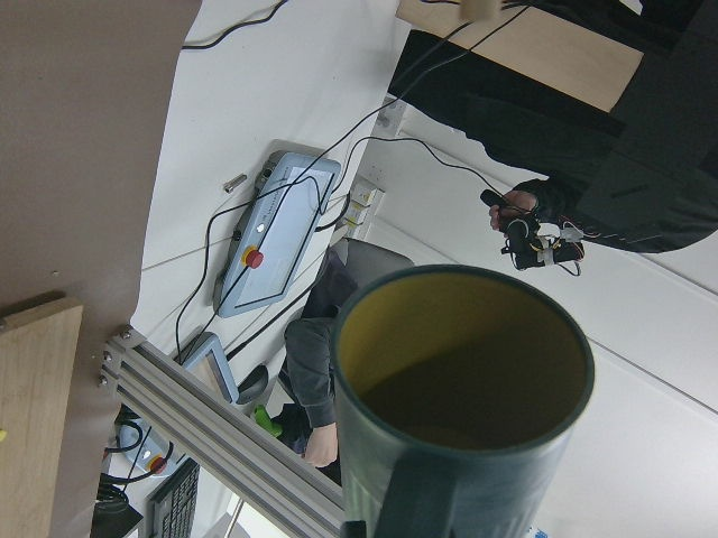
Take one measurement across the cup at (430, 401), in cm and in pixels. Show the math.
Physical size ≈ 6.7 cm
Endpoints: (336, 401), (587, 401)
Size in pixels = 587 − 336 = 251 px
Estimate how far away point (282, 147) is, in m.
0.82
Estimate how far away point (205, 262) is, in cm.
79.6
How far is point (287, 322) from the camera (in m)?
1.28
